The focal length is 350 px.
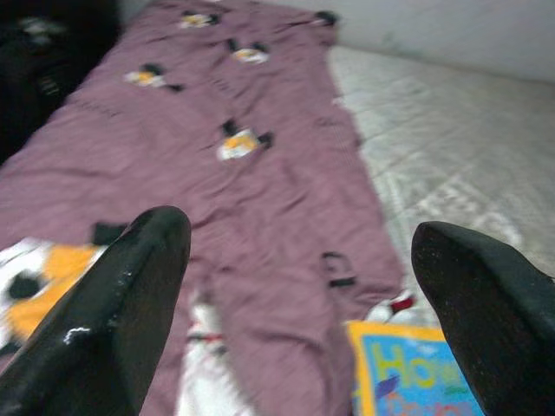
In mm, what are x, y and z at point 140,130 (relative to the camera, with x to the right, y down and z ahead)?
(-262, -146, 661)

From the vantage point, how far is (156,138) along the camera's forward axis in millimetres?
651

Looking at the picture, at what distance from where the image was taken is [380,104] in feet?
3.155

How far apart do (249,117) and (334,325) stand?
0.532m

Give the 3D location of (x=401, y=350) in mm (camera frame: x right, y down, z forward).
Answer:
(140, 165, 408)

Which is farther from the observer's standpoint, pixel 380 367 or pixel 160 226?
pixel 380 367

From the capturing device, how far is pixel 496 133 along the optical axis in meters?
0.964

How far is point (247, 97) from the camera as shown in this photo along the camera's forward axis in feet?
2.671

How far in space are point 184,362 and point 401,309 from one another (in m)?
0.268

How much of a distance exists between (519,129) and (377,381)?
957 mm

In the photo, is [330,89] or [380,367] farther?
[330,89]

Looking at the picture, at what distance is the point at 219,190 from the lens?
21.91 inches

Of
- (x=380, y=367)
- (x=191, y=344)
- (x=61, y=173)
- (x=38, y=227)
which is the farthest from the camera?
(x=61, y=173)

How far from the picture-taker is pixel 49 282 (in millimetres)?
400

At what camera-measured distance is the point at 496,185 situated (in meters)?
0.759

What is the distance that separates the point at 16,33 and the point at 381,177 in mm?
997

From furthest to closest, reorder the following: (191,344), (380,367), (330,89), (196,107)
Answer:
(330,89)
(196,107)
(380,367)
(191,344)

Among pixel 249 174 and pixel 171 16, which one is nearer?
pixel 249 174

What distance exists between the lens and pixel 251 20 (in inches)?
44.54

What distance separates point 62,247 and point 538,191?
912 mm

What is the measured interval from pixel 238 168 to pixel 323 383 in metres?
0.391

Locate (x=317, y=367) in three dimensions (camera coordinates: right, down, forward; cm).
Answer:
(3.3, 13.7, 30.5)

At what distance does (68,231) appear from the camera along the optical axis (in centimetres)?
46.0
